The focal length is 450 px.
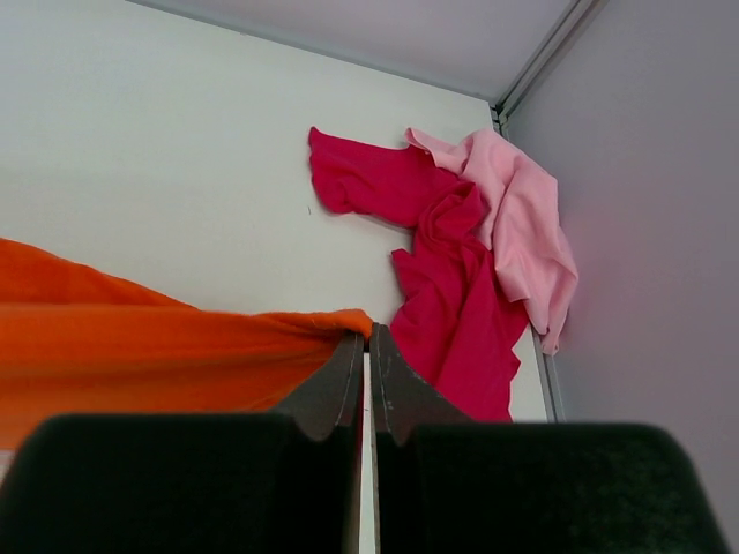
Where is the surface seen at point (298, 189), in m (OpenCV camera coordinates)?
(-0.088, -0.113, 0.548)

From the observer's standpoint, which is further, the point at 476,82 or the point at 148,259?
the point at 476,82

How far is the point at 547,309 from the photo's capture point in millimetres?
553

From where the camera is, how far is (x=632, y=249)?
514mm

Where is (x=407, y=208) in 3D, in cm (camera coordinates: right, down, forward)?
(4.4, -9.2, 55.5)

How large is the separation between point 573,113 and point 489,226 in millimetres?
248

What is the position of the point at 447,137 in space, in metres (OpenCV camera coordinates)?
(0.116, -0.220, 0.681)

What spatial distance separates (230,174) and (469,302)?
12.29 inches

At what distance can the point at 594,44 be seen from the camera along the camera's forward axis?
2.028 ft

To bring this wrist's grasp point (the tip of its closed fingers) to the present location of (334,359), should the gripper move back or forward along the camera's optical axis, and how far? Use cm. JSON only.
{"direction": "back", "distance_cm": 3.9}

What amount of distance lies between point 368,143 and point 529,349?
1.134 feet

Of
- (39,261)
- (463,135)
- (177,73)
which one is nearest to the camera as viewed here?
(39,261)

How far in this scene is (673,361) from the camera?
448 millimetres

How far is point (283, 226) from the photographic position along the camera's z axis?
51.8cm

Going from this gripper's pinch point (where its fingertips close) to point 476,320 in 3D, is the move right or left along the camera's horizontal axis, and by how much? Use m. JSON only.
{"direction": "right", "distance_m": 0.116}

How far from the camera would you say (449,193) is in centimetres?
52.1

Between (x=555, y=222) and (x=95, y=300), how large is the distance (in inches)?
19.02

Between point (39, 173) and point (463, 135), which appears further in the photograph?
point (463, 135)

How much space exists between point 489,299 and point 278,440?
1.609 ft

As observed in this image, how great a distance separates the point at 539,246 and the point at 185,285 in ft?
1.313

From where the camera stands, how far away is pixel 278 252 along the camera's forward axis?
1.647 ft

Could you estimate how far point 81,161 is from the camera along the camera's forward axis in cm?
47.2

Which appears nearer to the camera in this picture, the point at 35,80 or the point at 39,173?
the point at 39,173

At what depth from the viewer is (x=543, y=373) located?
1.856 ft

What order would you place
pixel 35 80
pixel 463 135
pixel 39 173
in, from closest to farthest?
pixel 39 173 → pixel 35 80 → pixel 463 135

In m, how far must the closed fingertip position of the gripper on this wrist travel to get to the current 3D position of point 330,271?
0.368

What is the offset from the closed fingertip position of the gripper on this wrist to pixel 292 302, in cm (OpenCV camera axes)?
(-8.2, 0.4, 33.2)
